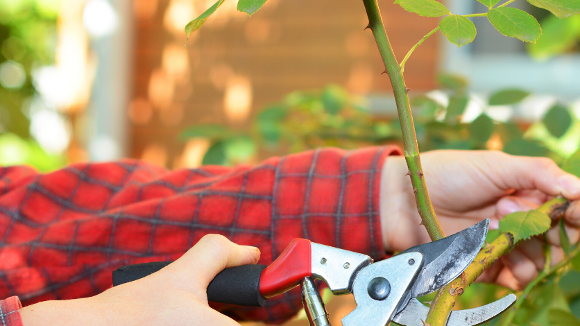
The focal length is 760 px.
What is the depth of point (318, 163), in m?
0.558
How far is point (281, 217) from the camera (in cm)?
54.7
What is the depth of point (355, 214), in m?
0.544
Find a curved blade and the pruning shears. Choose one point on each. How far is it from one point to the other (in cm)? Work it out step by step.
Curved blade: at (455, 318), depth ≈ 39.7 cm
Pruning shears: at (365, 284), depth ≈ 41.0 cm
Offset across the image ≈ 5.0 cm
Depth offset = 41.0 - 39.7 = 1.3 cm
Distance = √(offset across the image² + depth offset²) = √(5.0² + 1.3²) = 5.2 cm
